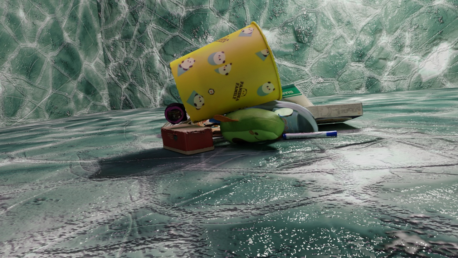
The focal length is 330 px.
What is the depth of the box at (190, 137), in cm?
89.4
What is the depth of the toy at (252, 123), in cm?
86.9
